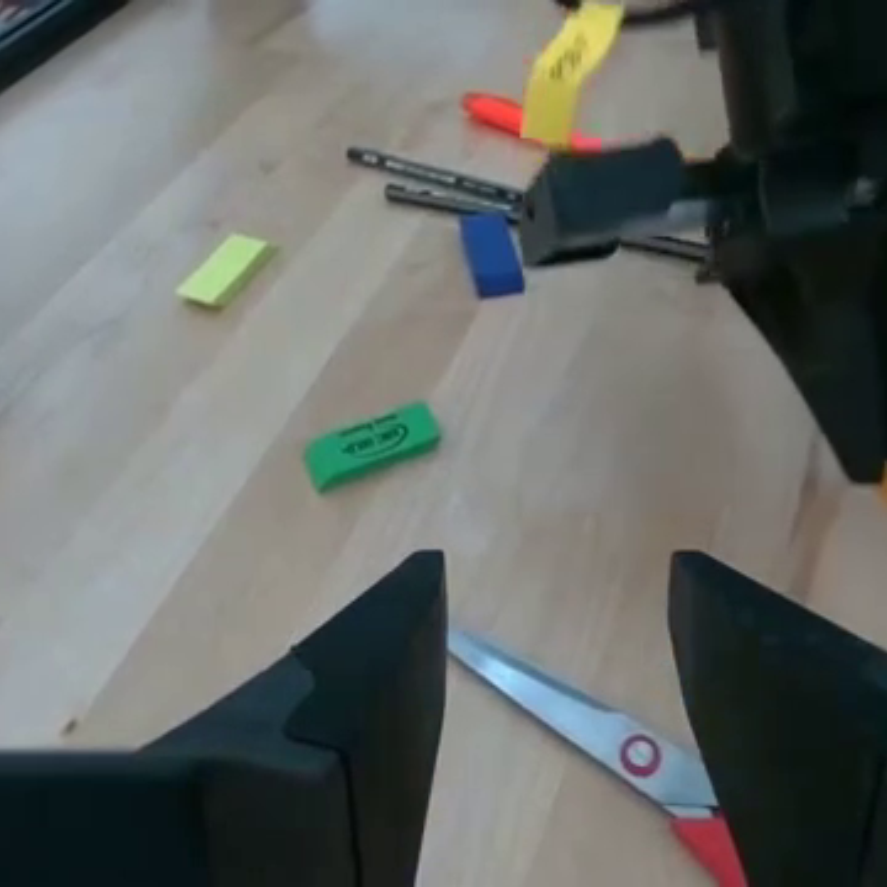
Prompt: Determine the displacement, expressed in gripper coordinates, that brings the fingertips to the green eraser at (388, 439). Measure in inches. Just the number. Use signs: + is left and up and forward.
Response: [1.9, -1.6, 7.0]

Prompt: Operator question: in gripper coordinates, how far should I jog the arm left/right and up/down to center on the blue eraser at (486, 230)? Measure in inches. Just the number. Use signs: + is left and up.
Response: [0.5, 1.0]

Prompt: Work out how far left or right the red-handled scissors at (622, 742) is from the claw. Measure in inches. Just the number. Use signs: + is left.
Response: -1.0

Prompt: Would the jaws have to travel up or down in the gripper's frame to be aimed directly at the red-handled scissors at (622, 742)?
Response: down

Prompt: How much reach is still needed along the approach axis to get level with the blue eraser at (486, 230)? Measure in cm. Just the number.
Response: 27.7

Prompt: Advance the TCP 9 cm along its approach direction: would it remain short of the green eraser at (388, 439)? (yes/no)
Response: Yes

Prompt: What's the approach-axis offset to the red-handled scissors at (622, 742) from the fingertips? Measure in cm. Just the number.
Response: 8.4

